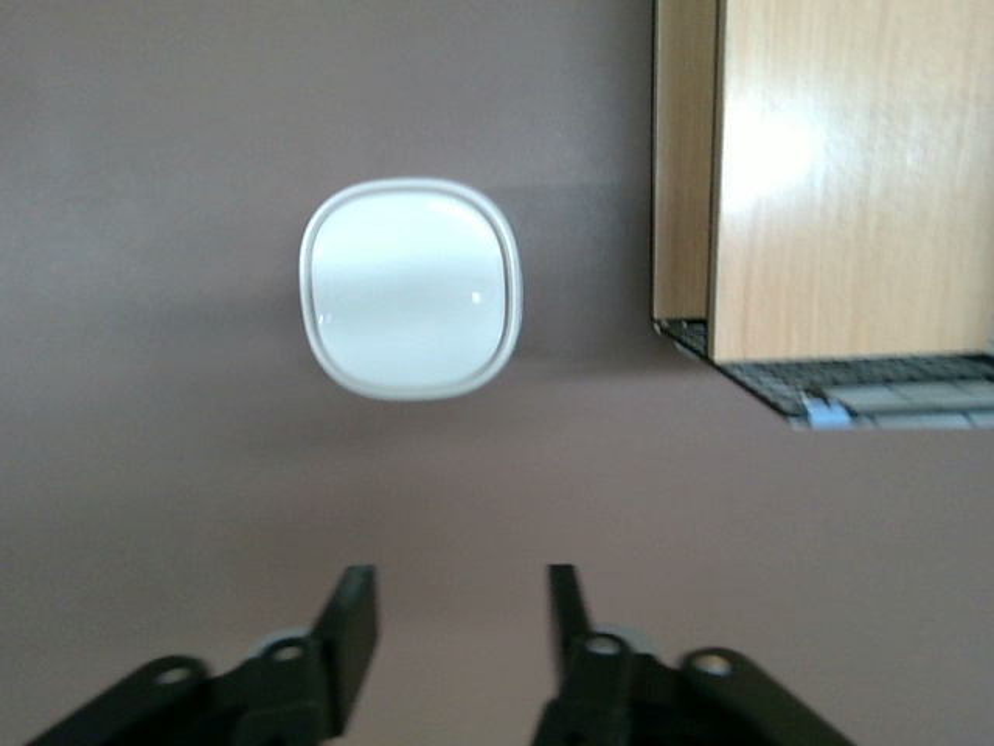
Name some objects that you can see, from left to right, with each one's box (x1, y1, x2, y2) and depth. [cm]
1. white plastic container: [300, 179, 522, 399]; 35.3 cm
2. light wooden box: [654, 0, 994, 381]; 31.1 cm

